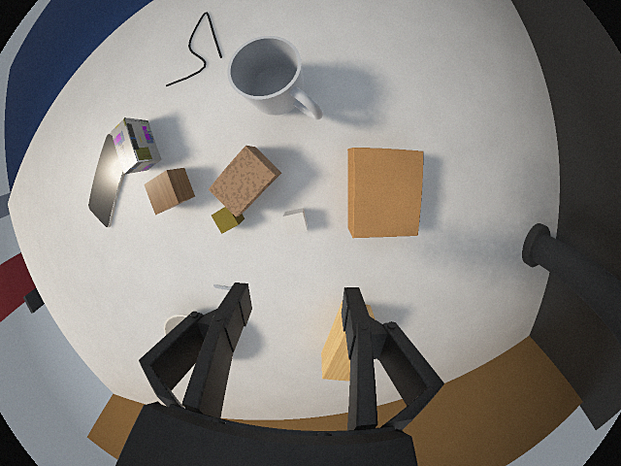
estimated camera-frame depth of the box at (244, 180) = 22.6 centimeters
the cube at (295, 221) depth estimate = 26.1 centimeters
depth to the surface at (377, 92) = 23.0 centimeters
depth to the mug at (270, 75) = 22.1 centimeters
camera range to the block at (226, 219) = 25.7 centimeters
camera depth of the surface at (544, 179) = 25.0 centimeters
